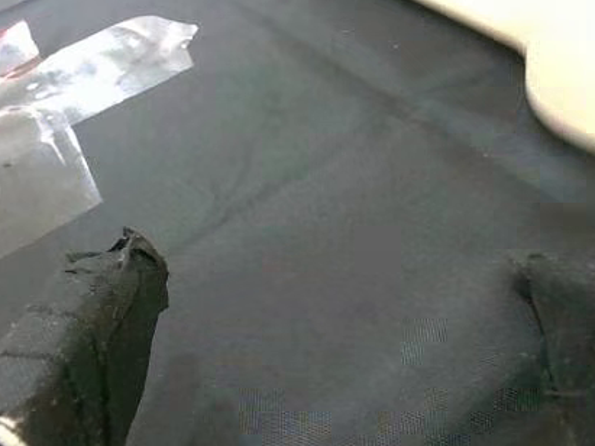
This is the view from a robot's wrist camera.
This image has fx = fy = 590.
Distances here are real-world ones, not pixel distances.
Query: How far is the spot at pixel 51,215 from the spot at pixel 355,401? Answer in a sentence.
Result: I'd say 14.3 centimeters.
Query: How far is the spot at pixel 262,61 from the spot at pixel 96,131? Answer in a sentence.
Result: I'd say 8.1 centimeters.
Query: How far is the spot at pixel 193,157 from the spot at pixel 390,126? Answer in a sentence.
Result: I'd say 7.8 centimeters.
